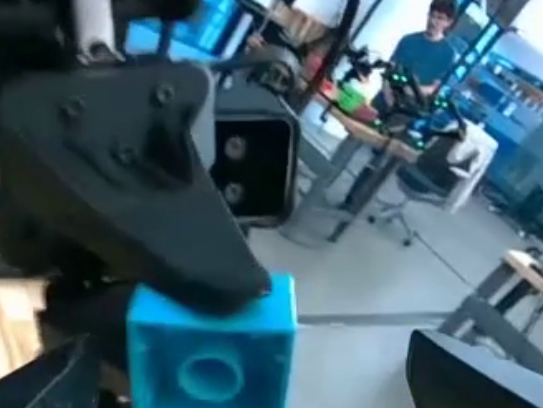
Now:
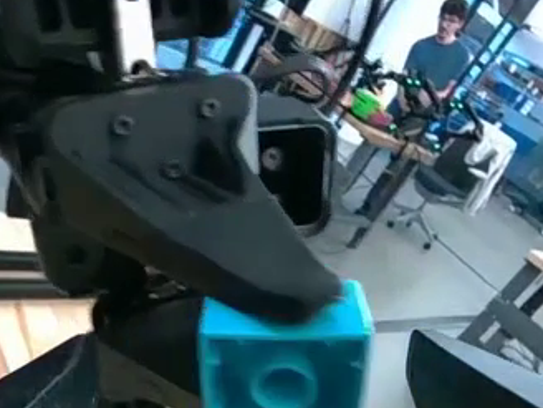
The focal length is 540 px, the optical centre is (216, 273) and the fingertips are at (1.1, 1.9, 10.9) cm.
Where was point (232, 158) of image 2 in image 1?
[183, 146]
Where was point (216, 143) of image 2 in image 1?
[168, 130]
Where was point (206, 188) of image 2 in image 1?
[156, 174]
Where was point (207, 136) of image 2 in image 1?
[161, 123]
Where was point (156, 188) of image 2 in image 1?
[105, 172]
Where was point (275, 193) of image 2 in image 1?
[236, 182]
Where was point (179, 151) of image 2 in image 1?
[132, 136]
